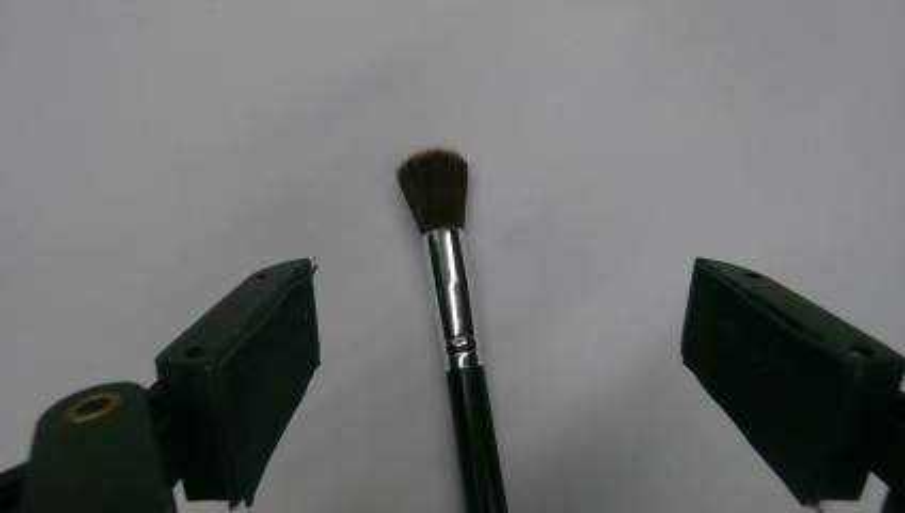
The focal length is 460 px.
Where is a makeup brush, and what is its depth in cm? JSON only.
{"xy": [432, 176], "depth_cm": 16.0}
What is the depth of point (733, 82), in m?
0.184
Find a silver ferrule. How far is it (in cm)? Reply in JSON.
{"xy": [445, 244], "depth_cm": 15.4}
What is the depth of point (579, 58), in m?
0.191
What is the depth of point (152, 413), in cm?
6.3
